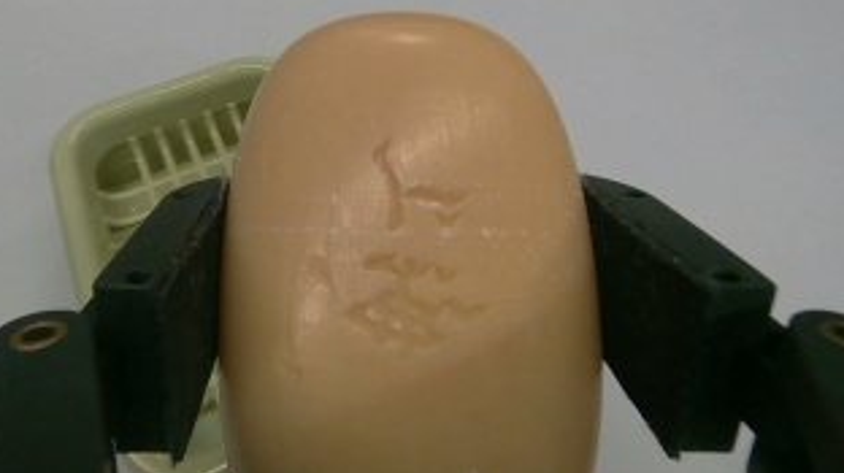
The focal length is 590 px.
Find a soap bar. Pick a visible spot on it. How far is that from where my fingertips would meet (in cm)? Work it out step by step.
Where the fingertips would meet: pixel (388, 223), depth ~ 11.4 cm
Soap bar: pixel (412, 339), depth ~ 6.7 cm
Forward = object depth - fingertip depth = 6.7 - 11.4 = -4.7 cm
Right of the fingertips ~ -0.1 cm
Down from the fingertips ~ 1.0 cm
Total distance = sqrt(forward**2 + right**2 + down**2) = sqrt((-4.7)**2 + (-0.1)**2 + 1.0**2) = 4.8 cm
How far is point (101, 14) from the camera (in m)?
0.25
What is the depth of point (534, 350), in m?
0.07
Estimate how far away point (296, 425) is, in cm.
6.7
